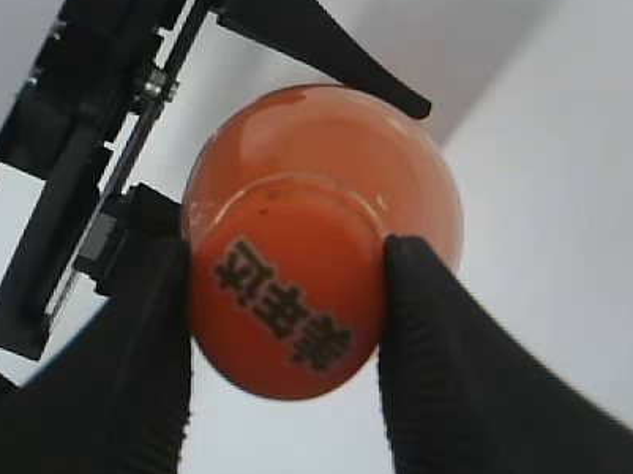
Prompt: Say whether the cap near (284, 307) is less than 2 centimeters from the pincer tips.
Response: yes

